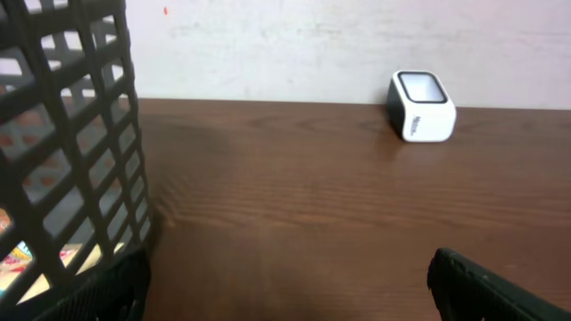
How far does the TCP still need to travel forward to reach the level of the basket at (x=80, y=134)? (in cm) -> The along-axis distance from the fingertips to the basket works out to 7.6 centimeters.
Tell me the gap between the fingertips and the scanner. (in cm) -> Right now, the scanner is 43.9 centimeters from the gripper tips.
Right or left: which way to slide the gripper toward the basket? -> For alignment with the basket, the direction of travel is left.
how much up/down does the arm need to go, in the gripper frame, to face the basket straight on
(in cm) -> The end-effector-frame vertical offset from the gripper line to the basket comes out to 1.7 centimeters up.
